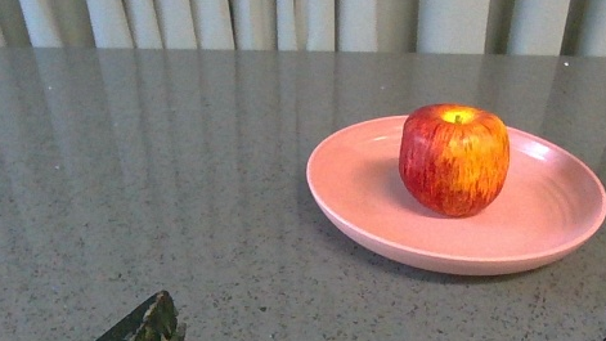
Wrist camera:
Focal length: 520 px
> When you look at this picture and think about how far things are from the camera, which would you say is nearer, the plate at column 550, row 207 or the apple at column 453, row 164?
The apple.
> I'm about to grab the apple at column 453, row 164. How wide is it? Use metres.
~0.064 metres.
